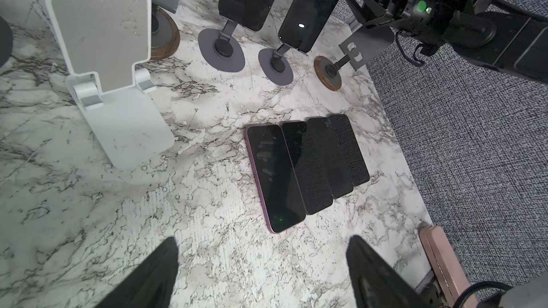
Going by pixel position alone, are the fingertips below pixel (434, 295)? no
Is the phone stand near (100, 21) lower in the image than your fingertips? no
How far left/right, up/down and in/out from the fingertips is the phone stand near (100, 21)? 11.8 centimeters left, 8.7 centimeters up and 11.1 centimeters forward
